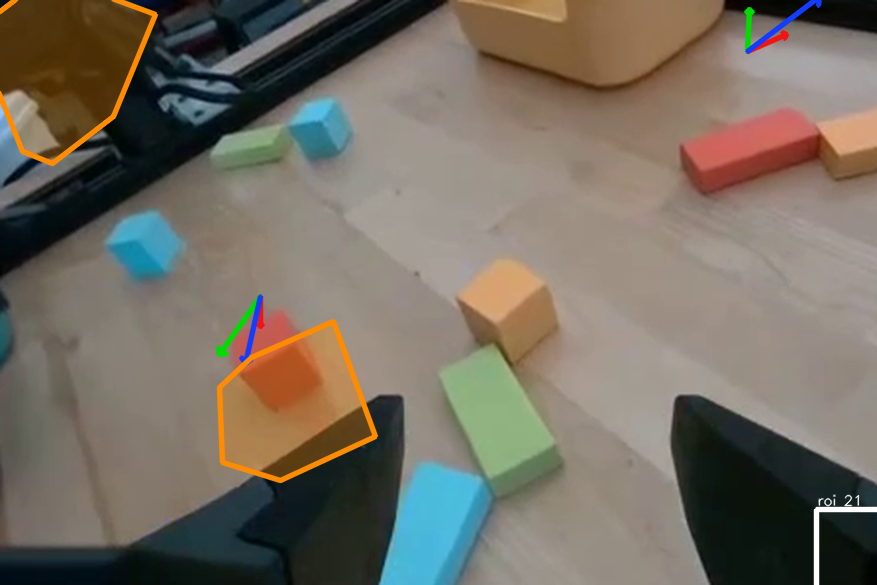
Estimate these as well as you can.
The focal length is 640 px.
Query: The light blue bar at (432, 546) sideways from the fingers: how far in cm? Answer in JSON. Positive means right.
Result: {"right_cm": -2.6}
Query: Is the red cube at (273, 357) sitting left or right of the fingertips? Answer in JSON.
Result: {"estimate": "left"}
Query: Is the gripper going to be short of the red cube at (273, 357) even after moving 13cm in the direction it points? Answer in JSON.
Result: {"estimate": true}
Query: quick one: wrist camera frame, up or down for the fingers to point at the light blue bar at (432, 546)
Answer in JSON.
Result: {"estimate": "down"}
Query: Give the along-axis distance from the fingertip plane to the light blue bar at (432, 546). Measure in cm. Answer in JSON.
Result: {"estimate_cm": 8.4}
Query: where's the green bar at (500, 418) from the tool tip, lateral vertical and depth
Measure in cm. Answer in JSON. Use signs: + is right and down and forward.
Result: {"right_cm": -0.1, "down_cm": 7.3, "forward_cm": 12.5}
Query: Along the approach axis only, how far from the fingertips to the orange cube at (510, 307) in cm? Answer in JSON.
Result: {"estimate_cm": 15.9}
